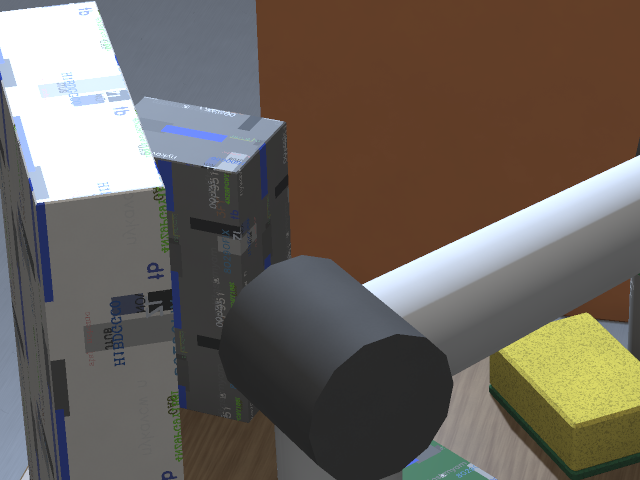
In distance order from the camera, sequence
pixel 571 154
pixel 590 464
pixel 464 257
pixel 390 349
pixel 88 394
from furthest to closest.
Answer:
1. pixel 571 154
2. pixel 590 464
3. pixel 88 394
4. pixel 464 257
5. pixel 390 349

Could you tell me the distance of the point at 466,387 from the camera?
1534 millimetres

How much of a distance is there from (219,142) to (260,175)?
0.030 meters

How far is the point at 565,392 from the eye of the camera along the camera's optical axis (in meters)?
1.458

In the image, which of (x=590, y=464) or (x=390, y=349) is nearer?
(x=390, y=349)

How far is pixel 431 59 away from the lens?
276.7 centimetres

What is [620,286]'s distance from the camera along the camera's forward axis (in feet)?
9.355

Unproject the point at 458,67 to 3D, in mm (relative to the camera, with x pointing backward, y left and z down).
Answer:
(-2764, -149, -185)

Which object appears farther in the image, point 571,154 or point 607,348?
point 571,154

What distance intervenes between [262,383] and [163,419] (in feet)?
0.762

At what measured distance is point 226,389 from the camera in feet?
4.925

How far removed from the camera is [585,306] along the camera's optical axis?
113.19 inches

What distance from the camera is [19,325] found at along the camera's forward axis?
1356 millimetres

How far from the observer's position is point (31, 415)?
1360 millimetres

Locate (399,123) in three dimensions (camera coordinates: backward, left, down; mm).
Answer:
(-2815, -87, -128)

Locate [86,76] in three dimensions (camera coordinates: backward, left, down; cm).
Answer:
(-124.1, 11.3, -7.9)

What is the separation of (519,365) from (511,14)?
1.276 meters

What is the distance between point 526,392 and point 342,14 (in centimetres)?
133.3

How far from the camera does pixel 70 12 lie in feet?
4.283

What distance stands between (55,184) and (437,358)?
25.0 cm

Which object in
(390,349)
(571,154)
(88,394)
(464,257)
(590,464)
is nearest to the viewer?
(390,349)

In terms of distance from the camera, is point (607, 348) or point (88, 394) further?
point (607, 348)

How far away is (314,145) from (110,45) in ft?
5.206
